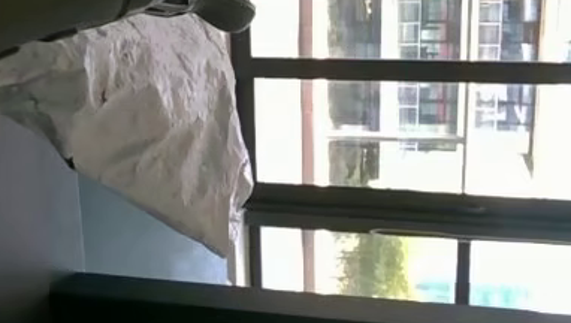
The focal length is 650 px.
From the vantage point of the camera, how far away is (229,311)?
1.312ft

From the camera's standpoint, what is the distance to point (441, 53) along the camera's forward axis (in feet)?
6.510

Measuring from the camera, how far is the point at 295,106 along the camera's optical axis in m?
2.183

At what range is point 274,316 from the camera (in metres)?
0.392

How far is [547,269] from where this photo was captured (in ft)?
6.486

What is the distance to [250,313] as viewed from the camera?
0.396m

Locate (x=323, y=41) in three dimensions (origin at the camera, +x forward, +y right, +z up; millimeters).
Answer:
(2093, 126, 391)

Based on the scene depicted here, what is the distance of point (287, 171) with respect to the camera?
2.221 m

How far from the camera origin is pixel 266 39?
2.119 metres

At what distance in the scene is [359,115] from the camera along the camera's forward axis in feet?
6.936

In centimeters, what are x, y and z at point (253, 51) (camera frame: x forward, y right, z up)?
(213.6, -10.3, 36.3)

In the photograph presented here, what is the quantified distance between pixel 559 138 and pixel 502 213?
0.945 ft

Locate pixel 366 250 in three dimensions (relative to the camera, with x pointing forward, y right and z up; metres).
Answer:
(2.162, 0.274, -0.296)
